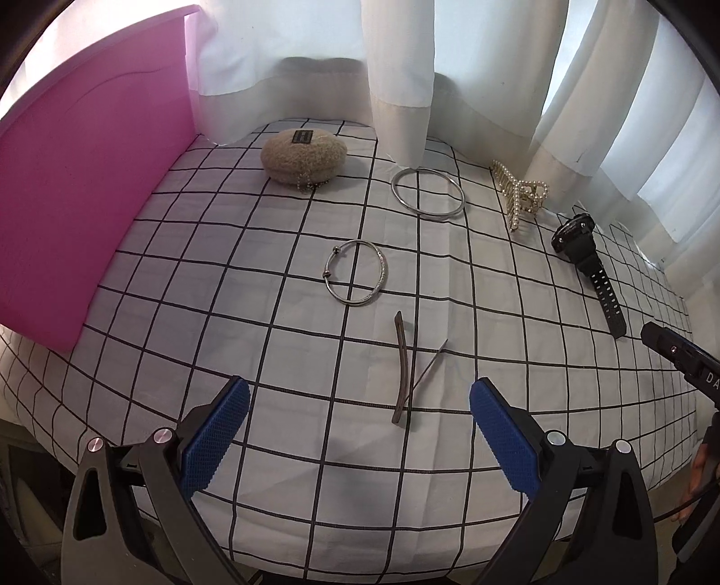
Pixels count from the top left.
* **point (240, 303) depth estimate (centimeters):** 17.9
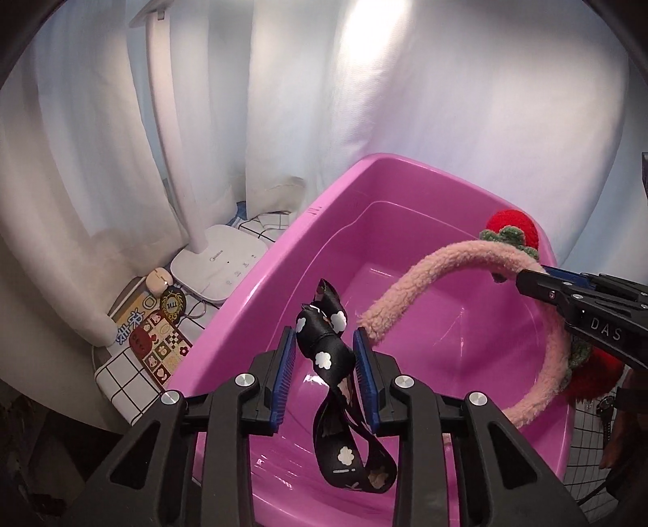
* **point (272, 223) depth estimate (centimeters):** 45.5
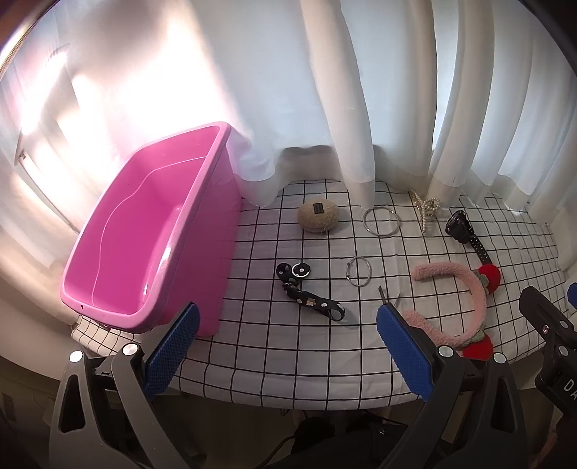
* **point (295, 132) depth estimate (centimeters):** 40.5
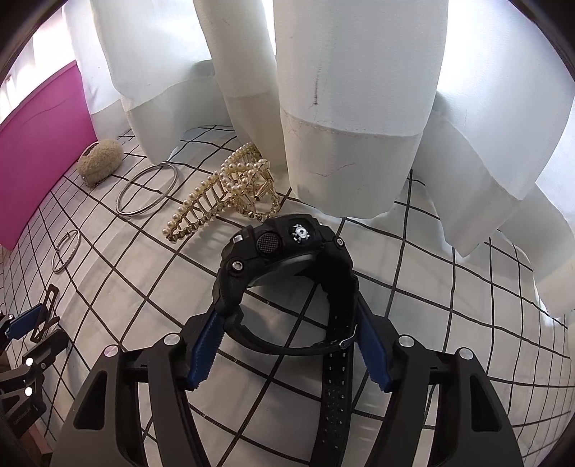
* **point (162, 283) depth estimate (centimeters):** 13.0
